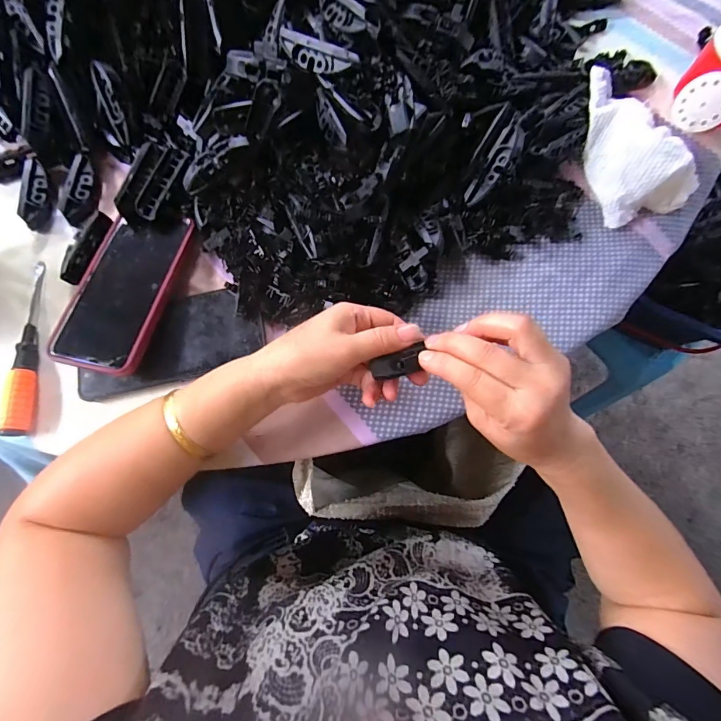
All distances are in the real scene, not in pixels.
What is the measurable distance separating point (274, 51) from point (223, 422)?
12.30 inches

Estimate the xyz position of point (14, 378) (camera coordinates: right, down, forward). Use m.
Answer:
(-0.295, 0.015, 0.323)

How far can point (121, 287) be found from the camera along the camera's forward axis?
338 mm

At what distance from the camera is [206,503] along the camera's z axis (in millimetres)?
568

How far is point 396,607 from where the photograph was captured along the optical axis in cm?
28.0

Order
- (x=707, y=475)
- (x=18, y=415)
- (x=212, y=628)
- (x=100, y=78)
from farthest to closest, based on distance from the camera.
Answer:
1. (x=707, y=475)
2. (x=100, y=78)
3. (x=18, y=415)
4. (x=212, y=628)

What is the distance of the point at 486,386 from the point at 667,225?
27.4 cm

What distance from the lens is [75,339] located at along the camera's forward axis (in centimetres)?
32.1

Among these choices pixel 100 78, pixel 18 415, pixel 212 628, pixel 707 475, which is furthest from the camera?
pixel 707 475

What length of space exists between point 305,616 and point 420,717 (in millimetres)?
92

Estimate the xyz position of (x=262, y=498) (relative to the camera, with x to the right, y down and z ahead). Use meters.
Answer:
(-0.137, 0.193, 0.541)

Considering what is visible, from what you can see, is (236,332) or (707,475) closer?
(236,332)

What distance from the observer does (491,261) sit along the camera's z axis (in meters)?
0.36

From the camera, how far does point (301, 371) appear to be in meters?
0.26

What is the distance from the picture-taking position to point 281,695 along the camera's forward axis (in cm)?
22.4

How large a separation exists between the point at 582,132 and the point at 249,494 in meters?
0.57

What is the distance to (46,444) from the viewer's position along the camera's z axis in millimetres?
327

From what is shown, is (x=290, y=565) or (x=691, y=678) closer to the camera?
(x=691, y=678)

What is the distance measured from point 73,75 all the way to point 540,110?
0.43 m

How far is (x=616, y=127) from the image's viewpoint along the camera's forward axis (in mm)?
342

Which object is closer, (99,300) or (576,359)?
(99,300)

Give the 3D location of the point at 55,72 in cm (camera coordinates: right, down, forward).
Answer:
(-28.3, -26.8, 35.0)

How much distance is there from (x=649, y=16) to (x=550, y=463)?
49.2cm
